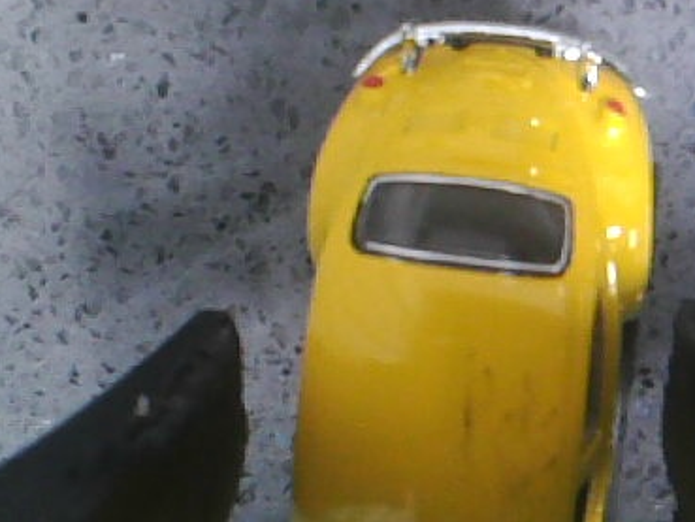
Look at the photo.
Find the distance between the spot at (27, 95) and the camera. Answer in m.
~0.154 m
Is the distance from the camera to the spot at (119, 157) greater than the distance to the spot at (501, 31)? Return a boolean.
true
Give the depth of the spot at (530, 500) relative to the camera. Answer in m.
~0.102 m
Is the spot at (528, 426) in excess of 0.058 m from the lens? Return a boolean.
true
is the spot at (475, 357) closer than 0.04 m to the camera
Return a boolean.
false
In the actual world, the spot at (662, 472) is how far from the spot at (475, 357)? Answer in m.
~0.054 m
Could you work out the distance between the spot at (119, 157) and the spot at (27, 95)? Answer in m.
~0.018 m
